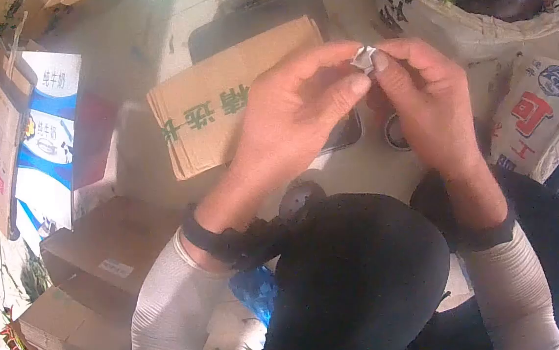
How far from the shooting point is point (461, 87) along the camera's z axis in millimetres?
195

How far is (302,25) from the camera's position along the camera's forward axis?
0.360 m

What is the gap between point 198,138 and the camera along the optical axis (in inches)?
16.61

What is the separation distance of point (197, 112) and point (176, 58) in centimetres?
37.9

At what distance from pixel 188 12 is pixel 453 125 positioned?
0.693 meters

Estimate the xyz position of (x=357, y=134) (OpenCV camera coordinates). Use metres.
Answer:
(0.154, -0.080, 0.581)

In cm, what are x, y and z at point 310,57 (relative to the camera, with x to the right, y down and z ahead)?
(2.3, -8.8, 21.4)

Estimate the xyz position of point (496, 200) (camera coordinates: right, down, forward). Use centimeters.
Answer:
(19.5, 2.7, 22.1)

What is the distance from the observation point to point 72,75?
46.9cm

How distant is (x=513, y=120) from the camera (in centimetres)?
48.1

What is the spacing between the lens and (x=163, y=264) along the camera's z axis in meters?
0.282

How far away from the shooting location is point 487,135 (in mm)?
590

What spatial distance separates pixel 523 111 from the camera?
0.459 m

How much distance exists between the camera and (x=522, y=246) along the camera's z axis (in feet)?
0.763

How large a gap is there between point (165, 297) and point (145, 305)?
0.109ft

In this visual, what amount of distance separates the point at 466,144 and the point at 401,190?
505mm
